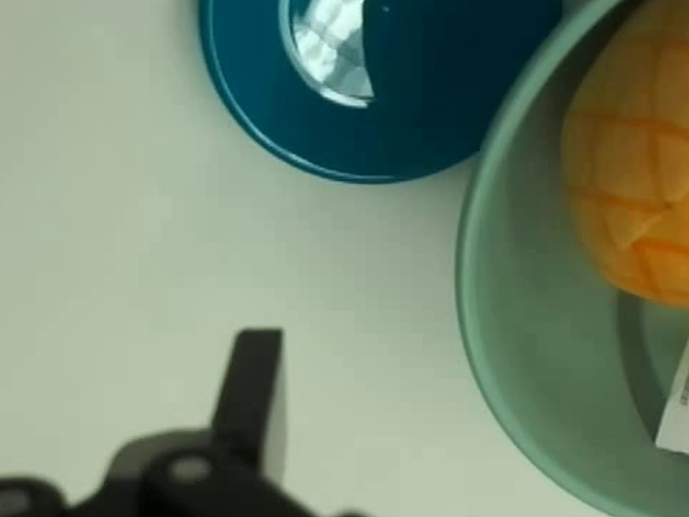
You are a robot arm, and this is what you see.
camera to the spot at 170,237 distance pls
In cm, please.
32.3 centimeters
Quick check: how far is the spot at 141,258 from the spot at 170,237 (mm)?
12 millimeters
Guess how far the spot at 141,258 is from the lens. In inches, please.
12.8 inches
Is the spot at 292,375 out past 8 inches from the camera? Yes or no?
yes
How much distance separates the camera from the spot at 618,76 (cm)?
24.4 centimeters
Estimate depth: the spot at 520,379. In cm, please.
26.2 centimeters
